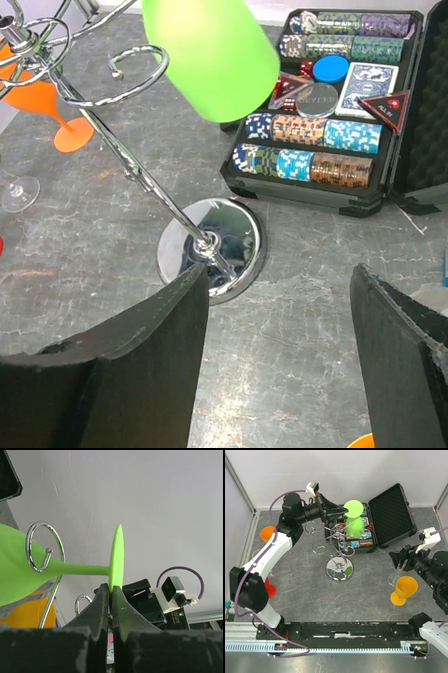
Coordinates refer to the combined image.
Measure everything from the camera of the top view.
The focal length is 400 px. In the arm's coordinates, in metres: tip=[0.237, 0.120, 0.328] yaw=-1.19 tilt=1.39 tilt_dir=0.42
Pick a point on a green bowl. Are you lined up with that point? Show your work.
Green bowl: pixel (212, 51)
Where the gripper would land if lowered straight down: (343, 383)
Offset right in the image ~ -0.055 m
Offset up in the image ~ 0.178 m
Image right, in the arm's axes = (cos(yaw), sin(yaw)) = (cos(-1.19), sin(-1.19)) = (0.372, -0.928)
Image up, in the arm's axes = (-sin(yaw), cos(yaw)) = (0.928, 0.372)
Move = offset right * image right + offset up * image up = -0.055 * (0.372, -0.928) + 0.178 * (0.928, 0.372) = (0.145, 0.117) m
Target = tip + move = (0.237, 0.120) + (0.145, 0.117) = (0.382, 0.237) m
Distance to move = sqrt(0.145**2 + 0.117**2) = 0.186 m
Lined up (within 0.02 m)? 0.186 >= 0.02, so no
